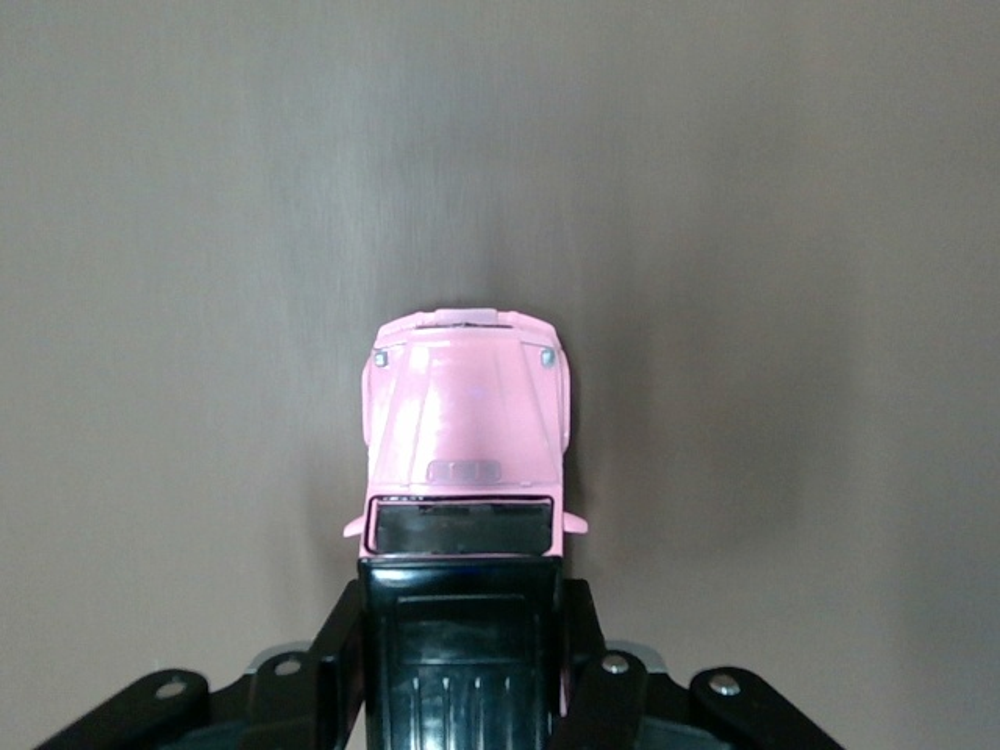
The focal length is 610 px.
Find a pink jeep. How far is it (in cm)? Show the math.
Position in the image: (463, 386)
Edge pixels: (463, 309), (465, 553)
Apparent size = sqrt((465 - 463)^2 + (553 - 309)^2) = 244 px
True size ≈ 5.5 cm
Distance = focal length * true size / apparent size = 610 * 5.5 / 244 = 13.8 cm
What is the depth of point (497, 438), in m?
0.134
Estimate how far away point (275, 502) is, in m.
0.169
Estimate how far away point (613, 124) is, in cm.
15.8
